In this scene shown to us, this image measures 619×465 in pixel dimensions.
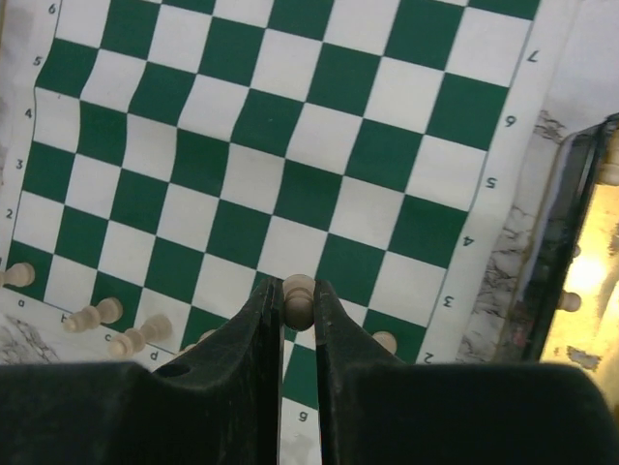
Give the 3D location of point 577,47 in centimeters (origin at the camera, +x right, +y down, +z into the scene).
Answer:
(14.6, -10.0, 22.4)

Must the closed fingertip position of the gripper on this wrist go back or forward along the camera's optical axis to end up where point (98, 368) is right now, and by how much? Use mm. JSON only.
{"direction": "back", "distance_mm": 115}

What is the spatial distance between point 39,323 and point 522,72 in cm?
36.1

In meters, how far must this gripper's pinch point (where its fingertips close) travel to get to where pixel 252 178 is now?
0.131

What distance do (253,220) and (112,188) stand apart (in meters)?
0.103

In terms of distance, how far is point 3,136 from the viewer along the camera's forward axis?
30.4cm

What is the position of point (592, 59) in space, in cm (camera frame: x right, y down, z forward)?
(15.3, -9.4, 22.3)

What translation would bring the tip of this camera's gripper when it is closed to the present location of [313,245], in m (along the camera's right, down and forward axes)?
(0.006, -0.012, 0.112)

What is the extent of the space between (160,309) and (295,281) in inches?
6.93

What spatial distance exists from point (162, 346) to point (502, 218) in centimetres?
23.1

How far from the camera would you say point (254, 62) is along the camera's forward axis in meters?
0.261

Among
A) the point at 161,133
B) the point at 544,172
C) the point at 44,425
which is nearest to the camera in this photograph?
the point at 44,425

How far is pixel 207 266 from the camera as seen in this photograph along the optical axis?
276 mm

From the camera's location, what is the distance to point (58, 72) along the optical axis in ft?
0.944

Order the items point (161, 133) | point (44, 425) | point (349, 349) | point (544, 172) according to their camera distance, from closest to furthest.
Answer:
point (44, 425) → point (349, 349) → point (544, 172) → point (161, 133)

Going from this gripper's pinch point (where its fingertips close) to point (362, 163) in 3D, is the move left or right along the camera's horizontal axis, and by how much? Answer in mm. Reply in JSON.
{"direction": "right", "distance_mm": 34}

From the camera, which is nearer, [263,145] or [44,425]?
[44,425]

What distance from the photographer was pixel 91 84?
0.930 feet

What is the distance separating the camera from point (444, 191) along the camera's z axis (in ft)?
0.784

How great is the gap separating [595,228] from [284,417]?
21.7 centimetres

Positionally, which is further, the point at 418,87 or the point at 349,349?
the point at 418,87

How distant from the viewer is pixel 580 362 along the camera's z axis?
23.2 cm

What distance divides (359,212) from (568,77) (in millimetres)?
136

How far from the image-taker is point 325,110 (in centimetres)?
25.3

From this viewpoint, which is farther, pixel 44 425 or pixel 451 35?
pixel 451 35

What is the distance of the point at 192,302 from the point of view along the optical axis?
280 millimetres

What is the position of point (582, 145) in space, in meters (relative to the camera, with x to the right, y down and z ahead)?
(0.131, -0.042, 0.199)
